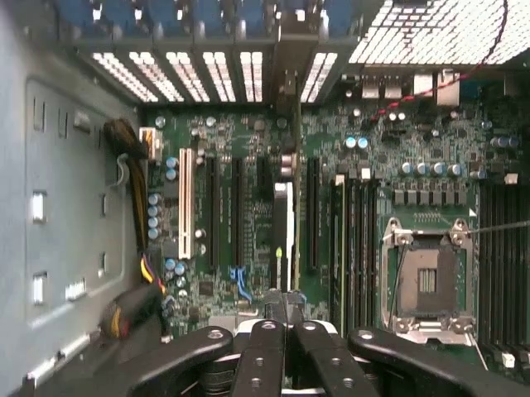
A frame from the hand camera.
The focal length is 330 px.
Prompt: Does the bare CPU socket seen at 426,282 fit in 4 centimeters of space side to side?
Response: No.

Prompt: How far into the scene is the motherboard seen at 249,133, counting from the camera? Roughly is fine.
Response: 27 centimeters.

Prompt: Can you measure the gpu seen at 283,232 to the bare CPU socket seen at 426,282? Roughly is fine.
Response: 15 centimeters.

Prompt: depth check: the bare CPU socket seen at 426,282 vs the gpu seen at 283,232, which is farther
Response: The bare CPU socket.

